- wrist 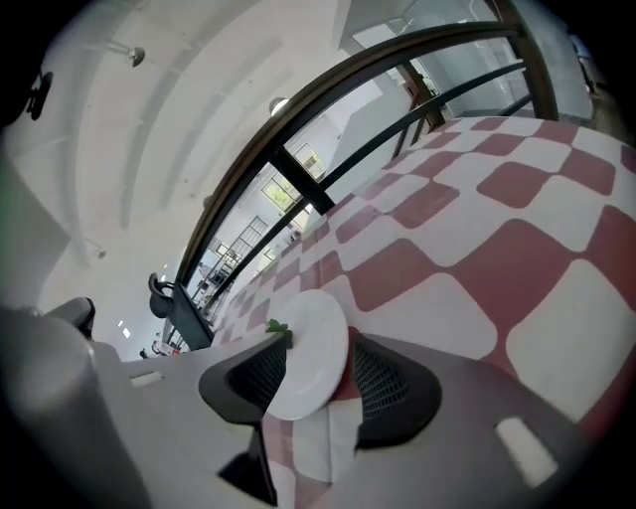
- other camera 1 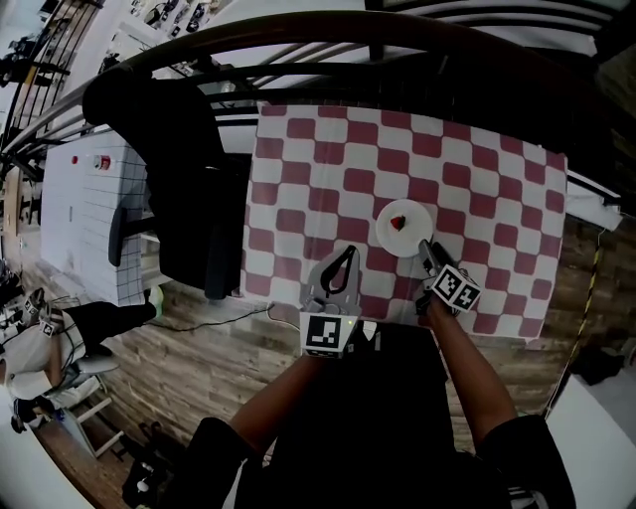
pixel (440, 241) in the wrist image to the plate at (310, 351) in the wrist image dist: 6.6 inches
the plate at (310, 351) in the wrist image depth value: 5.5 inches
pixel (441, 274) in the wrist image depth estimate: 4.0 inches
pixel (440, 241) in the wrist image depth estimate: 4.6 inches
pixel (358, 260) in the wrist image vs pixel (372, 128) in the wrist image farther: Pixel (372, 128) in the wrist image
